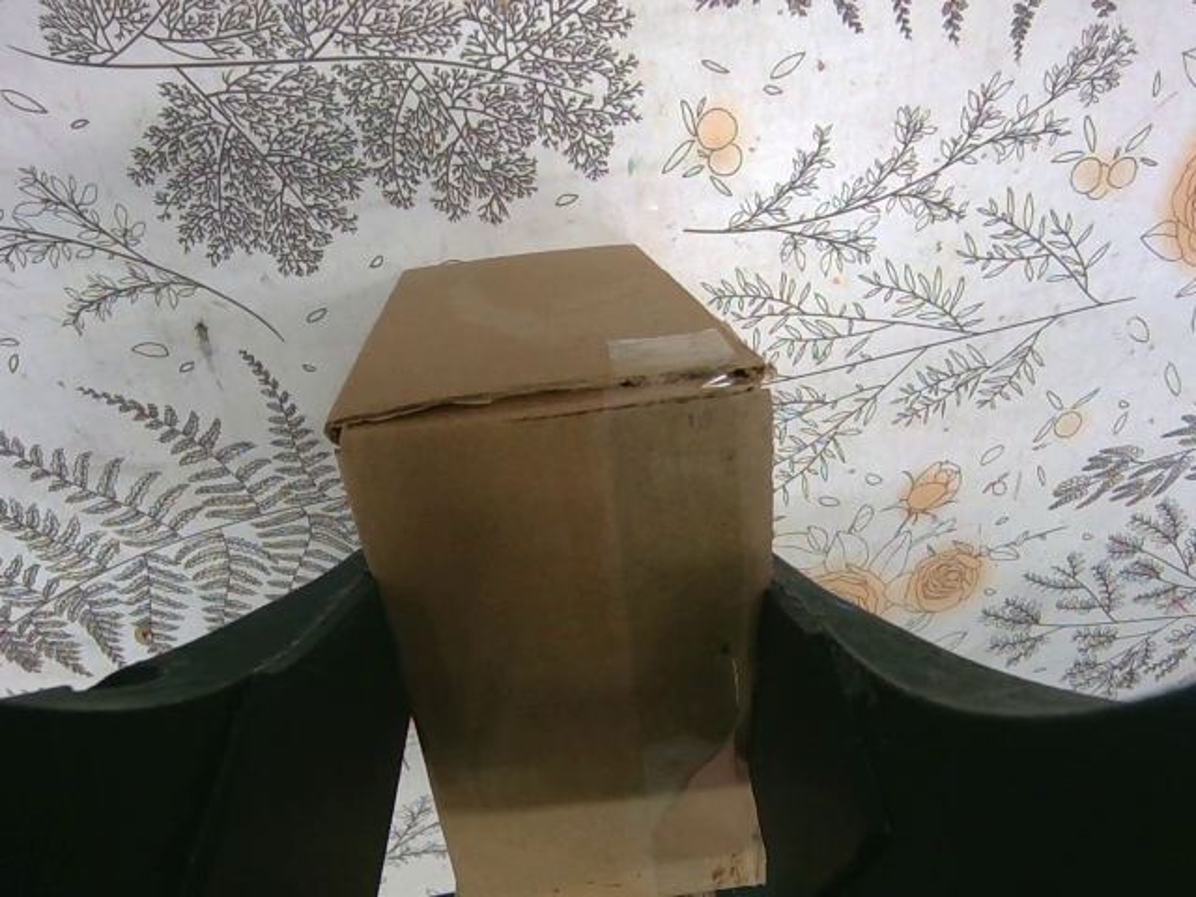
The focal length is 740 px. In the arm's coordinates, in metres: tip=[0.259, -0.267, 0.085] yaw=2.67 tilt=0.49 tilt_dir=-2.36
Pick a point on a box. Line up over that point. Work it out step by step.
Box: at (550, 425)
Spot straight below the gripper: (576, 543)
Error right in the picture ≈ -0.009 m
Error up in the picture ≈ 0.039 m
Picture right, in the arm's axes = (cos(yaw), sin(yaw)) = (cos(2.67), sin(2.67)) = (-0.891, 0.454)
Picture up, in the arm's axes = (-sin(yaw), cos(yaw)) = (-0.454, -0.891)
Move = error right × picture right + error up × picture up = -0.009 × (-0.891, 0.454) + 0.039 × (-0.454, -0.891) = (-0.010, -0.039) m
Goal = tip + move = (0.259, -0.267) + (-0.010, -0.039) = (0.249, -0.306) m
Length of the move = √((-0.010)² + (-0.039)²) = 0.040 m
Lined up to begin with (within 0.02 m)? 0.040 ≥ 0.02, so no
